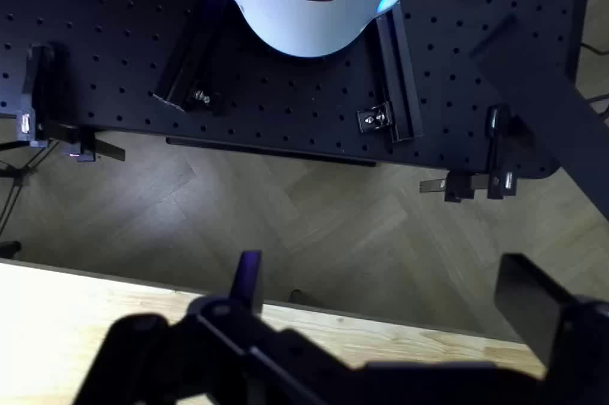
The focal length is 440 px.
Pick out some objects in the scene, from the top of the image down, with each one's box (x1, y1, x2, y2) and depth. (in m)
1. black flat bar: [376, 4, 423, 144], 0.495 m
2. black metal clamp: [16, 45, 125, 162], 0.454 m
3. black metal clamp: [419, 105, 518, 202], 0.521 m

